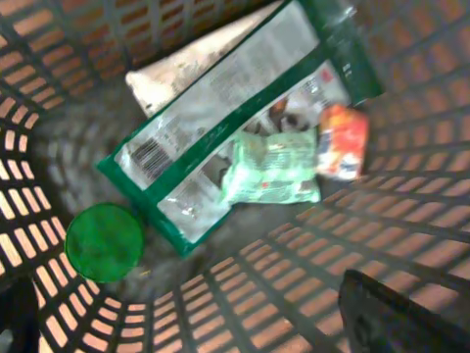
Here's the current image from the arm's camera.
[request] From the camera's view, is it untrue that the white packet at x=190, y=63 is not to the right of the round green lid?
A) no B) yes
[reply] B
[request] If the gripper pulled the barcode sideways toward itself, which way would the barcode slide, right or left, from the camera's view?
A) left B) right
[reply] B
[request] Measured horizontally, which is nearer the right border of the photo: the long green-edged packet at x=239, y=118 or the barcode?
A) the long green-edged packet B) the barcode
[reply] A
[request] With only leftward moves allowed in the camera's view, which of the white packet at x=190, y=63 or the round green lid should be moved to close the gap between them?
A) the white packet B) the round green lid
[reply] A
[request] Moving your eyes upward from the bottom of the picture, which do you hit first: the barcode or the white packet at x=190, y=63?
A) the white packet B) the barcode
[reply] B
